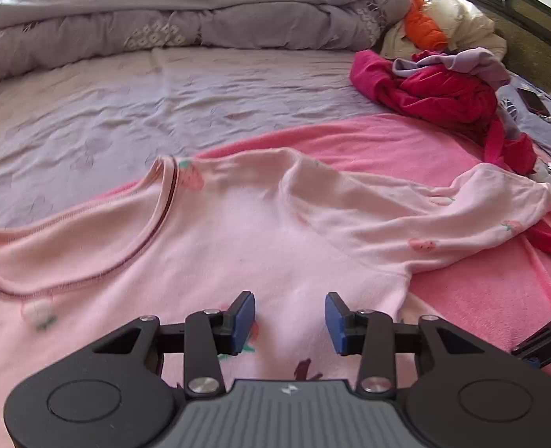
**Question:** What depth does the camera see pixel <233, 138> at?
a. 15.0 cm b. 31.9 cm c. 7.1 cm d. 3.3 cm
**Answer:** b

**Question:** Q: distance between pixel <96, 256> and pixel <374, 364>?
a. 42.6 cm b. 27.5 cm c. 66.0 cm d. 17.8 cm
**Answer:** d

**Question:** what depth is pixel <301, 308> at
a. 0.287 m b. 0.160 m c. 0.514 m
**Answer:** b

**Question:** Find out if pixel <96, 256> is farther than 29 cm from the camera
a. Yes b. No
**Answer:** b

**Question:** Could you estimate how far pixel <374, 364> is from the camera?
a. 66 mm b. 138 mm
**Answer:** a

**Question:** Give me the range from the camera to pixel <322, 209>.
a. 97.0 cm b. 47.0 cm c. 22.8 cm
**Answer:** c

